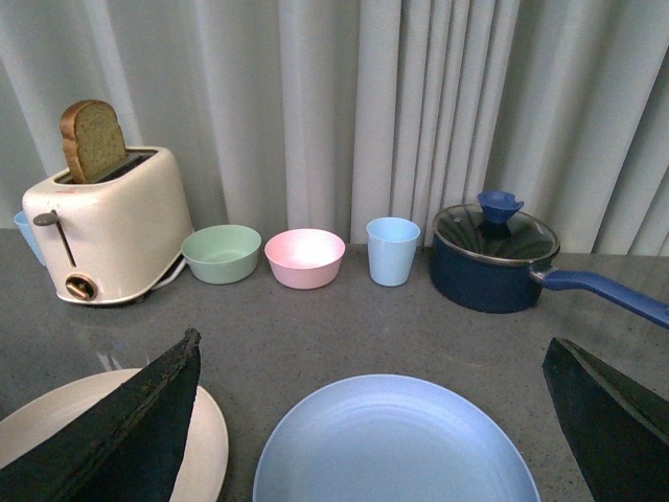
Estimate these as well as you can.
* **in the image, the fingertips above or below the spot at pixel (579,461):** Above.
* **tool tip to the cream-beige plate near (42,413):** 16 inches.
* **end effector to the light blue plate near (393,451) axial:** 6 inches.
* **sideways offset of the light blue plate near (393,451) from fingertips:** Right by 2 inches.
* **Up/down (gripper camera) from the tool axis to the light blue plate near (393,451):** Down.
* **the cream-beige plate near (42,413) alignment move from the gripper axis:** Left by 11 inches and down by 10 inches.
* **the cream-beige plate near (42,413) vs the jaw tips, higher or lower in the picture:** Lower.
